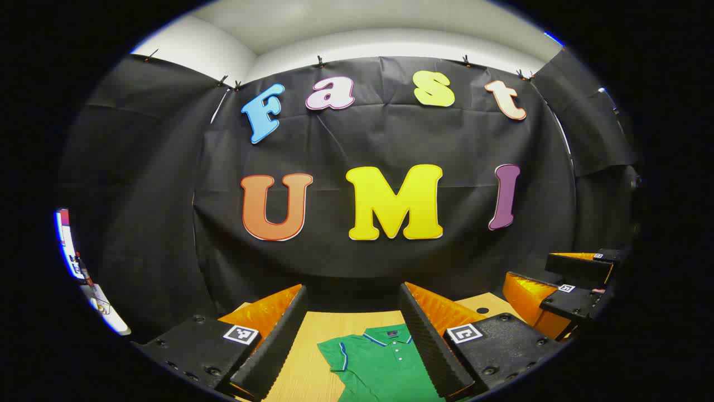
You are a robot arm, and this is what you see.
Question: how far away is the point at (310, 139) from the camera in this shot
[inches]
Answer: Roughly 24.1 in.

Question: I want to know how far the point at (243, 211) is from the camera. [inches]
Answer: Roughly 22.8 in.

Question: Could you tell me how far apart the point at (483, 137) and the point at (496, 143) really are? [inches]
Answer: Roughly 3.2 in.

Question: How far back from the lens is the point at (359, 215)? [inches]
Answer: Roughly 22.7 in.

Question: Estimate the distance that separates the point at (256, 276) and the point at (467, 270). [inches]
Answer: Roughly 32.8 in.

Question: Give me the range from the camera to the point at (483, 137). [inches]
Answer: Roughly 22.8 in.

